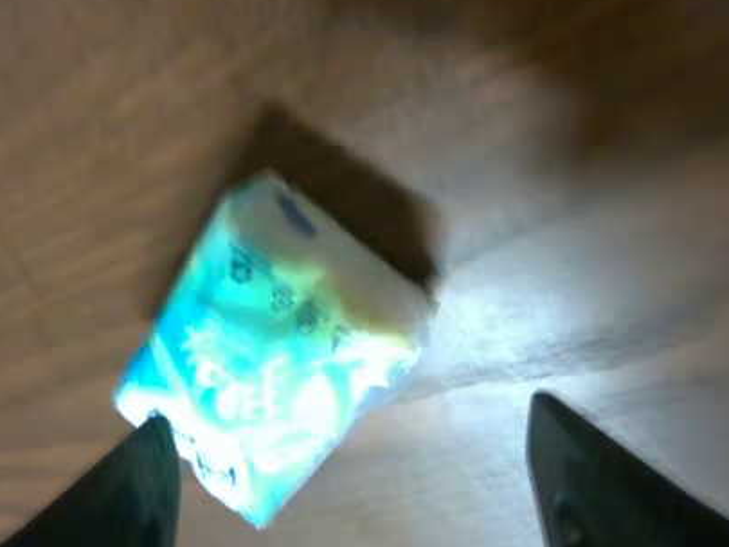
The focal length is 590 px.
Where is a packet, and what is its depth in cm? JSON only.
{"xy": [278, 348], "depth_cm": 11.9}
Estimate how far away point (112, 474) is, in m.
0.072
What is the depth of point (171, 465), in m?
0.090
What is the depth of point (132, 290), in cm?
16.8
